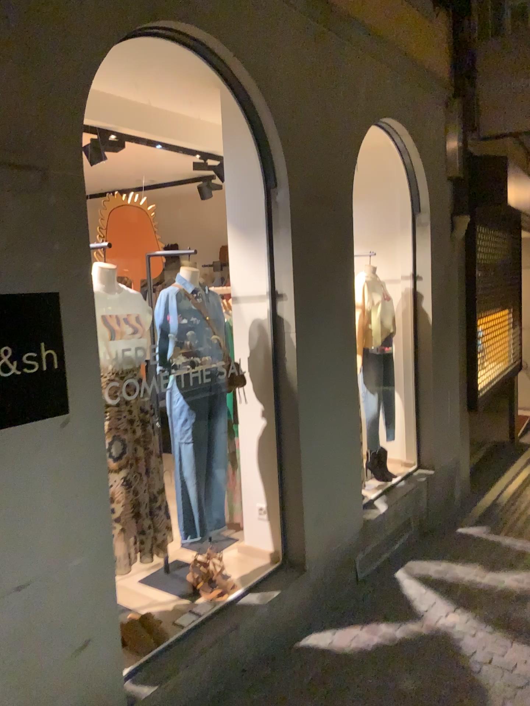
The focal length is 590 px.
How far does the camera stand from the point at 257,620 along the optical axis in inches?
112

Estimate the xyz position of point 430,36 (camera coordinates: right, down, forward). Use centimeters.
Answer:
(130, -241, 457)

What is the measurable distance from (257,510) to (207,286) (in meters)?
1.31

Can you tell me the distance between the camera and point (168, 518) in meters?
2.63

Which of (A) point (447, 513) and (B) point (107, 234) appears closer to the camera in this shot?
(B) point (107, 234)

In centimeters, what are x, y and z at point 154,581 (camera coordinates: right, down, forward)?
(-55, 119, 296)

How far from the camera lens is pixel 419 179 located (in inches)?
174

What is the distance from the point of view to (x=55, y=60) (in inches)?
73.7

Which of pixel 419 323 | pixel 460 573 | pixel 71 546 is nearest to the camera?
pixel 71 546

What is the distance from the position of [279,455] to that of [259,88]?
73.7 inches

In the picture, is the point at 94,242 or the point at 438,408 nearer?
the point at 94,242

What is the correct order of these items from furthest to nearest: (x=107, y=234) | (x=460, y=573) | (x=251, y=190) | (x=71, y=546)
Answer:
(x=460, y=573), (x=251, y=190), (x=107, y=234), (x=71, y=546)

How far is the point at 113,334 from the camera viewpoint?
2371 mm

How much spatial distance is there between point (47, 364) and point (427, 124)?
12.3ft

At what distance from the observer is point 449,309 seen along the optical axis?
4805mm

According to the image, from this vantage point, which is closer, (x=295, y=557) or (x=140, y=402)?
(x=140, y=402)

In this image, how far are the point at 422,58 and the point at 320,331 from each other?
2.56 m

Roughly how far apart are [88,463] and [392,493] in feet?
8.62

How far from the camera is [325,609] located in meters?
3.28

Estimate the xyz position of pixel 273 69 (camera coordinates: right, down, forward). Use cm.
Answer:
(5, -134, 286)

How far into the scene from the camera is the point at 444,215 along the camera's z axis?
4.79 m

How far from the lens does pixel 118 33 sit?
212 centimetres

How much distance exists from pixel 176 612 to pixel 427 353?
287 cm
